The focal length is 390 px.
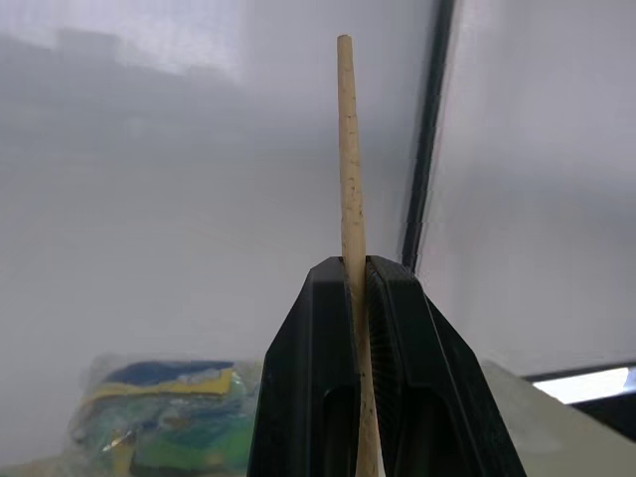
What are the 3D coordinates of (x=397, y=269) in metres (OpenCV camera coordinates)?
(0.016, 0.006, 0.082)

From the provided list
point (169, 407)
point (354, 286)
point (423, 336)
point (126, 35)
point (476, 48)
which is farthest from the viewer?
point (476, 48)

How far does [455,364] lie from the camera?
0.064m

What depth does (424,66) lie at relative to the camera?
2.689 feet

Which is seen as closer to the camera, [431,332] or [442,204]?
[431,332]

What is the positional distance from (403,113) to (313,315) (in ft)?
2.728

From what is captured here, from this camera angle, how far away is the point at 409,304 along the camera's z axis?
0.235 feet

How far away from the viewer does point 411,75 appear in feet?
2.671

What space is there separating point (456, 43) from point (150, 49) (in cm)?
60.5

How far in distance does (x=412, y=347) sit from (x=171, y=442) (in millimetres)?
432

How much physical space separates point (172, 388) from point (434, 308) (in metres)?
0.454

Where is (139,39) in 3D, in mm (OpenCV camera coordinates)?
(-278, -315, 605)

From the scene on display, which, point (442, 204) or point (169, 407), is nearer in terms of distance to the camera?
point (169, 407)

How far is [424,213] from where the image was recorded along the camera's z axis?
35.68 inches

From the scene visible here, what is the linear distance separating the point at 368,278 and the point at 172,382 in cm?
44.7

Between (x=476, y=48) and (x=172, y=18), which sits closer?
(x=172, y=18)

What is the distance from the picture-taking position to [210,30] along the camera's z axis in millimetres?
642

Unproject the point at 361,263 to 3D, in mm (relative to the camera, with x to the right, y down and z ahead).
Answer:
(10, 5, 92)

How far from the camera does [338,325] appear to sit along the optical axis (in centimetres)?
6.7

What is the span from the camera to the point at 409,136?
84.7cm

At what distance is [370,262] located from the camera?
8.9cm

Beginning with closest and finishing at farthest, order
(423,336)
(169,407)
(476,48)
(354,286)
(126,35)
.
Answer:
(423,336) < (354,286) < (169,407) < (126,35) < (476,48)

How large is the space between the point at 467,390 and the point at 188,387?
0.454m
